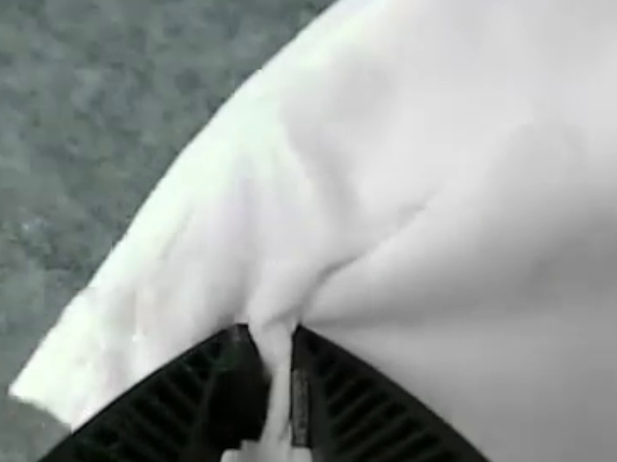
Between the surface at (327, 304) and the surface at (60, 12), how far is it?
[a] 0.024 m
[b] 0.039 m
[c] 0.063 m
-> [c] 0.063 m
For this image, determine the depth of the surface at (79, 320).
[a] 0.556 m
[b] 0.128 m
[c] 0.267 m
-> [b] 0.128 m
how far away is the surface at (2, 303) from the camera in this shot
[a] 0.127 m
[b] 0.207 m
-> [a] 0.127 m
